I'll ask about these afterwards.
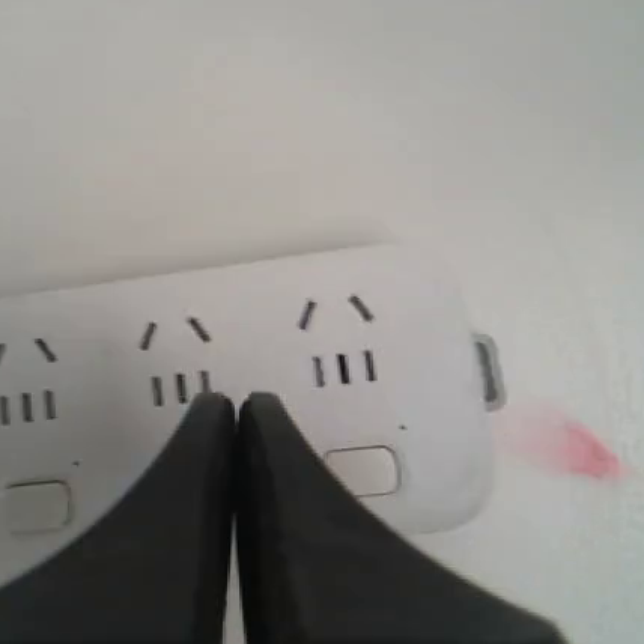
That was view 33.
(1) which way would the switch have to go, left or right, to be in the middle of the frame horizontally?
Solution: Right.
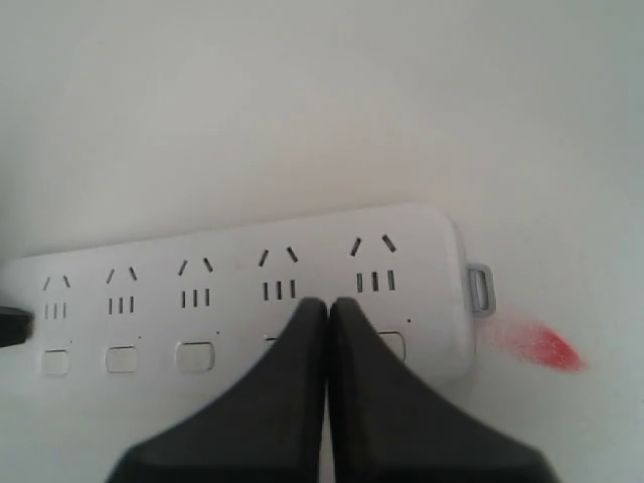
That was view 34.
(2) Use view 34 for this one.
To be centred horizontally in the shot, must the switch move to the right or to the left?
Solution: Right.
